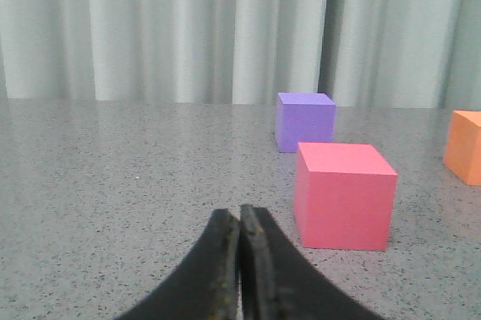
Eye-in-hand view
The true width of the cube at pixel (345,181) is 73 mm.
Looking through the camera, the cube at pixel (345,181) is about 283 mm away.
